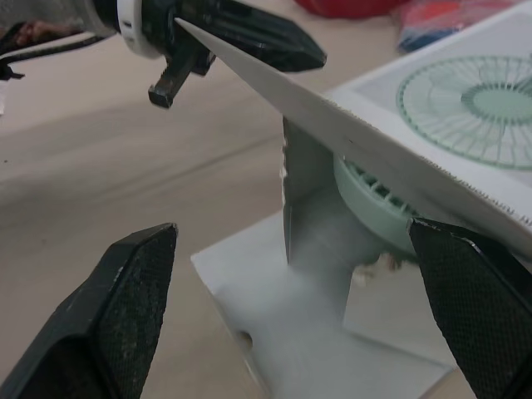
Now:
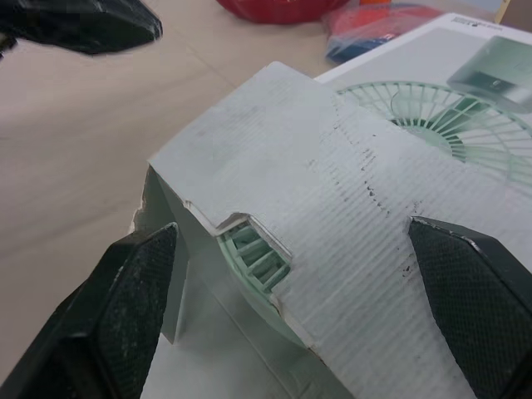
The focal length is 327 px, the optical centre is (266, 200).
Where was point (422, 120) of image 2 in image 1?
[508, 85]
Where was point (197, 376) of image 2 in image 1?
[306, 288]
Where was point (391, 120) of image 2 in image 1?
[478, 86]
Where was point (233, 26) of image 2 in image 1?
[306, 20]
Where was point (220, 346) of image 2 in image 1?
[323, 268]
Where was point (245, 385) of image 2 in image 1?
[347, 296]
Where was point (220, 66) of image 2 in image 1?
hidden
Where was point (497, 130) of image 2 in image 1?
out of view
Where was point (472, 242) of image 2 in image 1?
on the gripper
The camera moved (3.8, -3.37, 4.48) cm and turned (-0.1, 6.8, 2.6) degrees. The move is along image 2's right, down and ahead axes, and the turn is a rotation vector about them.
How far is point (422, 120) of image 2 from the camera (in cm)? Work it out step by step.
In image 1: (508, 85)
Lens distortion: small
With the camera's turn undone = (508, 85) rotated by (0.1, -6.8, -2.6) degrees = (448, 84)
Disparity in y = 84 - 120 = -36 px
Pixels from centre = 84 - 200 = -116 px
Depth = (focal length * move down - pixels from centre * move ahead) / disparity = (327 * (-3.37) - (-116) * 4.48) / (-36) = (-1101.99 - (-519.68)) / (-36) = -582.31 / (-36) = 16.2 cm
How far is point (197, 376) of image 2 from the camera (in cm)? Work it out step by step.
In image 1: (306, 288)
Lens distortion: small
With the camera's turn undone = (306, 288) rotated by (0.1, -6.8, -2.6) degrees = (271, 286)
Disparity in y = 286 - 376 = -90 px
Pixels from centre = 286 - 200 = 86 px
Depth = (focal length * move down - pixels from centre * move ahead) / disparity = (327 * (-3.37) - 86 * 4.48) / (-90) = (-1101.99 - 385.28) / (-90) = -1487.27 / (-90) = 16.5 cm
